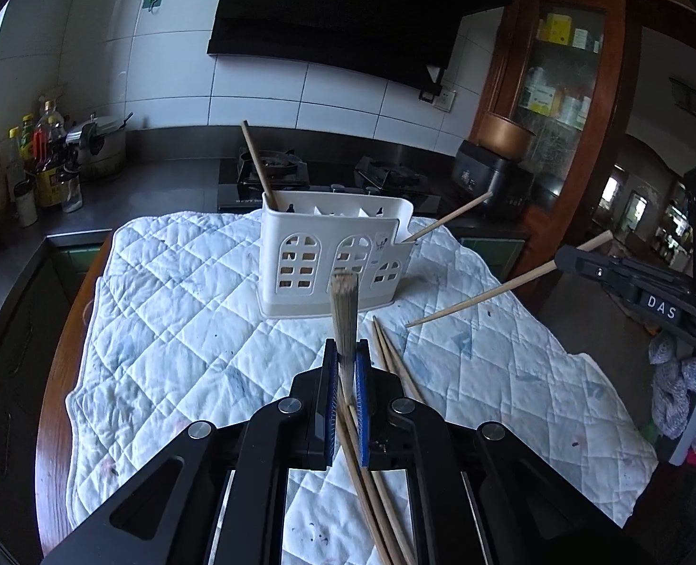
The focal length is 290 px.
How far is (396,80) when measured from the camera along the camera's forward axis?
901 millimetres

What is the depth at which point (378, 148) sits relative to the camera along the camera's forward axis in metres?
1.113

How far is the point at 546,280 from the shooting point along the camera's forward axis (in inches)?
42.15

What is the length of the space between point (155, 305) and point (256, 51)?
85.1 cm

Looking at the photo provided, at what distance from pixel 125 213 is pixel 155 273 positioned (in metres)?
0.299

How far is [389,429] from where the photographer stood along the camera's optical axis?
72 millimetres

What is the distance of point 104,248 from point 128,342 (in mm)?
251

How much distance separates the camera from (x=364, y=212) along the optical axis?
0.367 meters

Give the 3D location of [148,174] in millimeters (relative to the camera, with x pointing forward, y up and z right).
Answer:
(694, 322, -606)

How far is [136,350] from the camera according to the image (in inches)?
10.32

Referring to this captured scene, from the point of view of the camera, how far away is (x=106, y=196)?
551 mm

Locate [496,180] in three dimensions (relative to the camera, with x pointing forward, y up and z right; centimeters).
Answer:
(89.5, 35.9, 52.5)

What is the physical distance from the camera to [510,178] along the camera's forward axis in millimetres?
882

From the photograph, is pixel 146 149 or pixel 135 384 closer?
pixel 135 384

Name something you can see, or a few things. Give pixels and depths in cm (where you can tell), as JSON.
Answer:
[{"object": "quilted cloth", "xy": [178, 309], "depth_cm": 32.7}, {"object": "wooden cabinet", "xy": [558, 86], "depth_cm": 78.6}, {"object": "white utensil holder", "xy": [335, 256], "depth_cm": 32.5}, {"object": "chopstick", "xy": [482, 296]}]

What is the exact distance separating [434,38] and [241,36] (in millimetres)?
708

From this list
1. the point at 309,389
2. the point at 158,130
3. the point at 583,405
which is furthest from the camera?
the point at 158,130

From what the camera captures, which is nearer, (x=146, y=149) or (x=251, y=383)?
(x=251, y=383)
